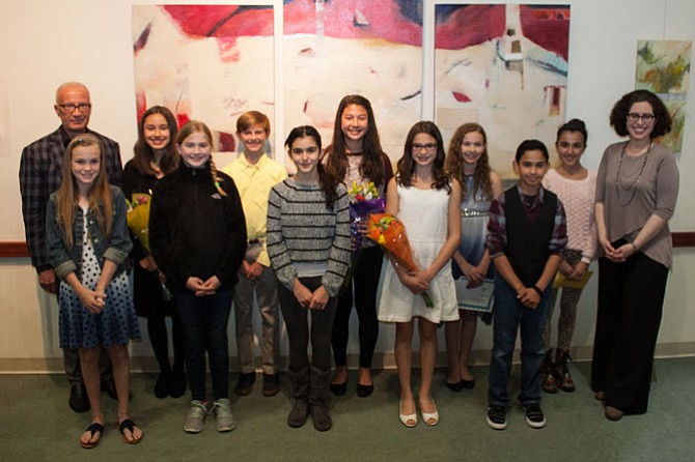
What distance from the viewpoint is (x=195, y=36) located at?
3.43 m

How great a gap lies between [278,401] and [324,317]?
2.31 ft

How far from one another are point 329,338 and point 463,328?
91 cm

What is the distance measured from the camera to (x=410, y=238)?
9.50ft

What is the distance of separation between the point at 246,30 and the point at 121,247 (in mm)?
1549

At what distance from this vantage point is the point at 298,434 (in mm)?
2850

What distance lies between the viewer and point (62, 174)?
274 centimetres

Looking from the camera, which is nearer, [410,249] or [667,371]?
[410,249]

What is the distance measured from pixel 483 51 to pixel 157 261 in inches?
91.1

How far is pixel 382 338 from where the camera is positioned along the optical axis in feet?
12.3

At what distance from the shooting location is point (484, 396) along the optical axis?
129 inches

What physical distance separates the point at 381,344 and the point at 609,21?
2538 millimetres

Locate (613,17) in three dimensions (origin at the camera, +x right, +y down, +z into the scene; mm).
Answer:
(1685, -1356, 3572)

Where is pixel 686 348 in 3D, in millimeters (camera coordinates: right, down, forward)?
(2384, 829, 3971)

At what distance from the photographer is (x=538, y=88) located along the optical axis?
3564 mm

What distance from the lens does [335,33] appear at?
136 inches

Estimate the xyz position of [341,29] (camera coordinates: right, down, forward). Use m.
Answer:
(-0.03, -1.24, 3.46)

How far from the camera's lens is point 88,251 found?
2.69 meters

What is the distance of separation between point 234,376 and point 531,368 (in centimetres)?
183

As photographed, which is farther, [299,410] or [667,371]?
[667,371]
